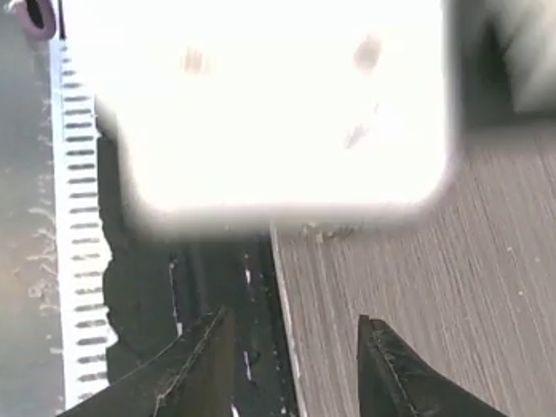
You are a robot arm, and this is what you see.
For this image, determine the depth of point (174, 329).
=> 386 millimetres.
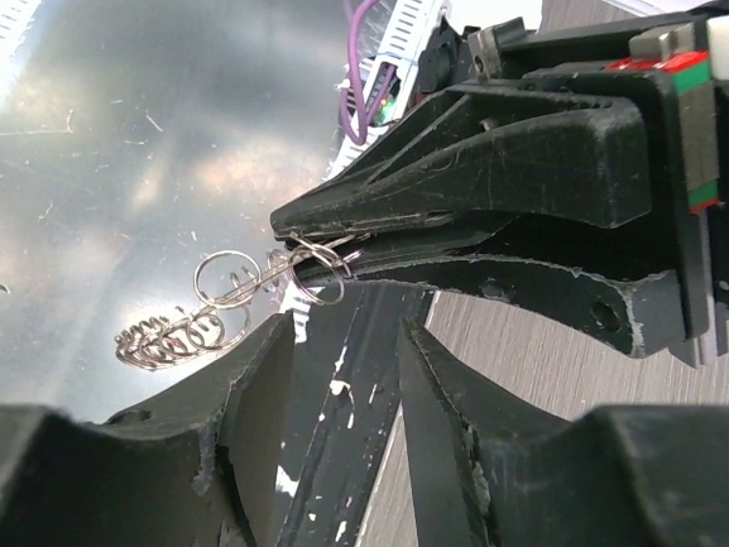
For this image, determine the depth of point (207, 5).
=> 510 millimetres.
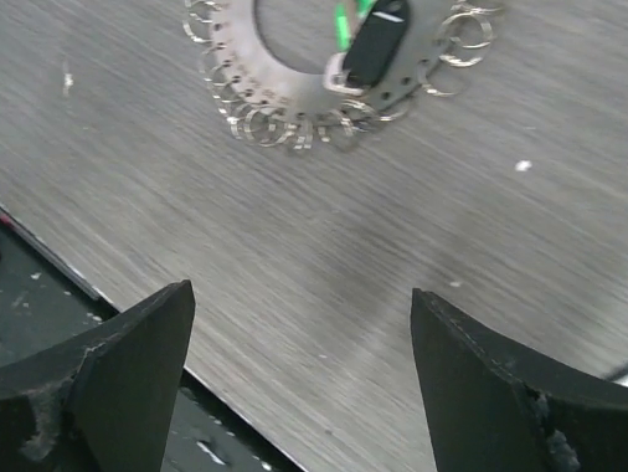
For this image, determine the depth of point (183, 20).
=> 283 millimetres.
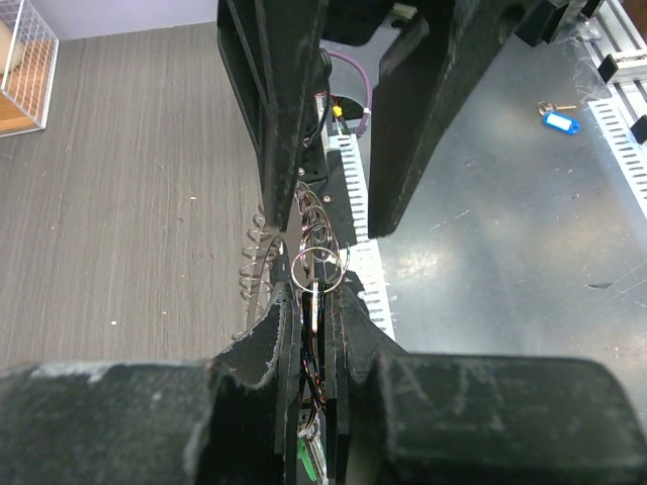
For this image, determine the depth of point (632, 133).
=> 535 millimetres.
